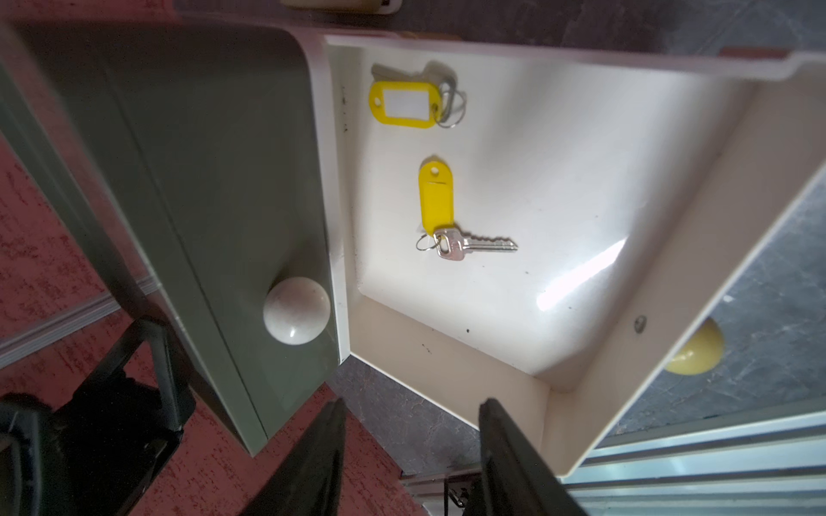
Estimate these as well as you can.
Prompt: If you tore the picture into two strips with a vertical tear separating the yellow-tagged key @ (434, 174) from the yellow knob @ (698, 357), which strip would the yellow-tagged key @ (434, 174) be on, the left or right strip?
Response: left

Prompt: Suppose you skip the yellow knob @ (698, 357) except when it is nearer the camera than the yellow-tagged key @ (434, 174). Do you skip the yellow knob @ (698, 357)?
Response: no

Prompt: If you scanned the image starting at its left edge, which would you reach last, the yellow-tagged key @ (434, 174) or the white knob @ (297, 303)?
Response: the yellow-tagged key

Prompt: To find the white knob @ (297, 303) in the image after spotting the yellow knob @ (698, 357), should I look right or left?
Response: left

Prompt: If a robot cleared objects in order of distance from the camera, farthest first, would the yellow-tagged key @ (434, 174) be cleared before the yellow knob @ (698, 357)?
Response: yes

